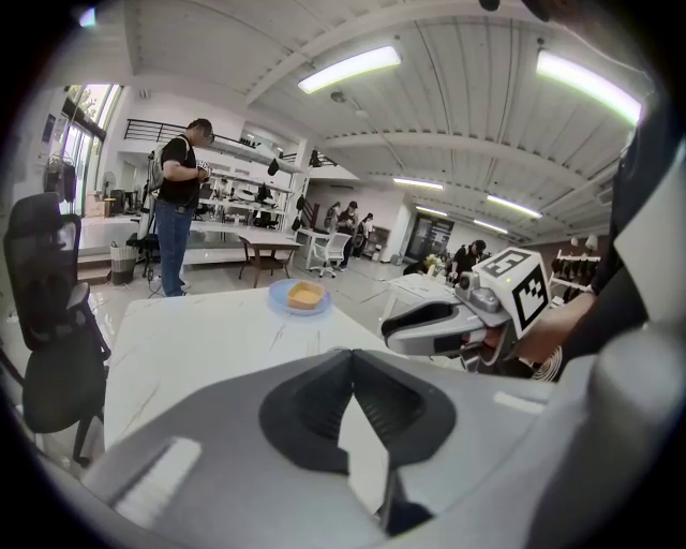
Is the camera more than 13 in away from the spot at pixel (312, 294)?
yes
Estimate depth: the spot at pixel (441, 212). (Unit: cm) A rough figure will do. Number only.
472
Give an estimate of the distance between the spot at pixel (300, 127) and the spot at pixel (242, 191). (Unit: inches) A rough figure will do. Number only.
72
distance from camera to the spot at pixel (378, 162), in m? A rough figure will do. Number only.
3.60
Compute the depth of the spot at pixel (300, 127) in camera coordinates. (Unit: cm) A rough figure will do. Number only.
253
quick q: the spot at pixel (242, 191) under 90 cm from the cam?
no
